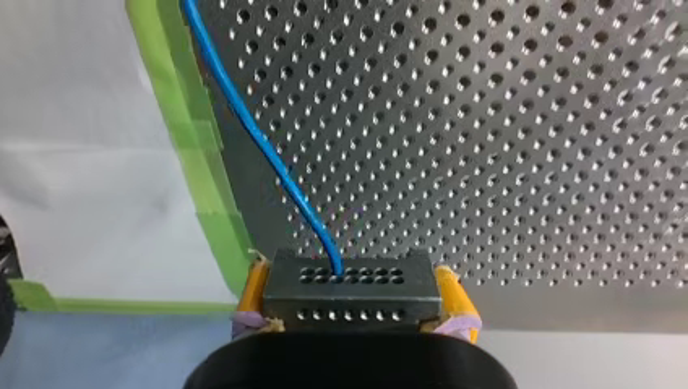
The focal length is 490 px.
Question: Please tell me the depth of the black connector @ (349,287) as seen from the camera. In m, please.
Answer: It's about 0.116m away.

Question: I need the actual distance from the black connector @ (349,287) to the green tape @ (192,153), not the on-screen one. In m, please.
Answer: ~0.322m

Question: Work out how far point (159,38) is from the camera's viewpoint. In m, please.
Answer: Looks like 0.345m.

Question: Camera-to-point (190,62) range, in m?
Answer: It's roughly 0.352m from the lens.

